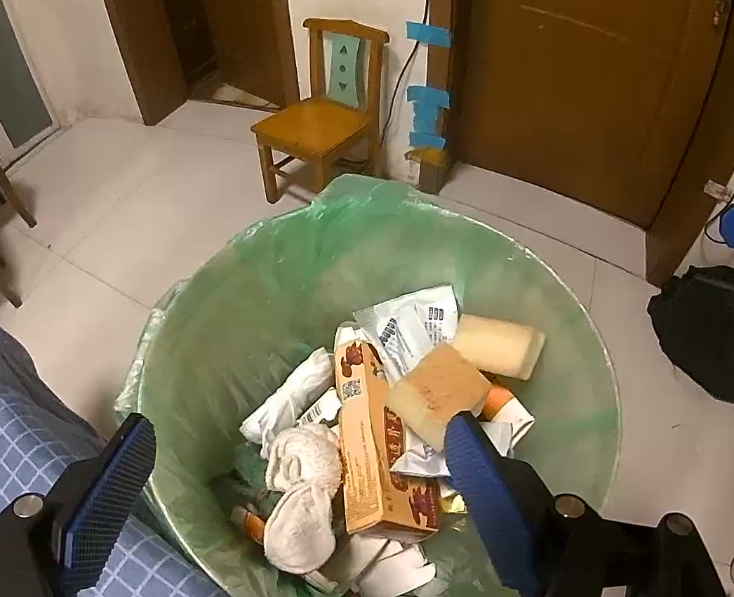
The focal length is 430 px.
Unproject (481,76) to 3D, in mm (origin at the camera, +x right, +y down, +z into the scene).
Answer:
(373, -673, 1175)

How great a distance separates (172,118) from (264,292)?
186.4 cm

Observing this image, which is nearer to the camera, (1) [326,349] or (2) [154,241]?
(1) [326,349]

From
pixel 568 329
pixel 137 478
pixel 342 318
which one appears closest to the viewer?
pixel 137 478

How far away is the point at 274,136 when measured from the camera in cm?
107.6

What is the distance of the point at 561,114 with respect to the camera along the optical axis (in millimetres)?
1148

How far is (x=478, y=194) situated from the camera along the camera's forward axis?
1334 mm

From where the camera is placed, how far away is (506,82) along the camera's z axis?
1.153m

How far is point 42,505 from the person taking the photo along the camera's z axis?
57mm

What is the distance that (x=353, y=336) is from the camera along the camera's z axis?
303 millimetres

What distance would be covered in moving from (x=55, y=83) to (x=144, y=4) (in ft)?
2.445

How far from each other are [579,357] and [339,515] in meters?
0.158

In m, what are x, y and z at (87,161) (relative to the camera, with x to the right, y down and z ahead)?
(-1.218, -0.621, 1.549)

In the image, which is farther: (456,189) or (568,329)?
(456,189)

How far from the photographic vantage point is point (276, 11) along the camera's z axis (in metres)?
1.051

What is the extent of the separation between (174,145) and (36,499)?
71.08 inches

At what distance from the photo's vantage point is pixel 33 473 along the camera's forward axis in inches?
5.68

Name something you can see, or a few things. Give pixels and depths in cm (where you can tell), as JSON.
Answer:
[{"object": "tan sponge", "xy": [437, 391], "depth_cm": 20.4}, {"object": "orange carton", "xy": [370, 454], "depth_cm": 22.9}, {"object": "white cloth", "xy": [300, 496], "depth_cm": 22.0}, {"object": "pale yellow sponge", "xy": [501, 346], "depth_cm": 23.1}, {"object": "black bag", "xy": [721, 343]}, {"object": "small light wooden chair", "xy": [321, 116], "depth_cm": 114.1}]
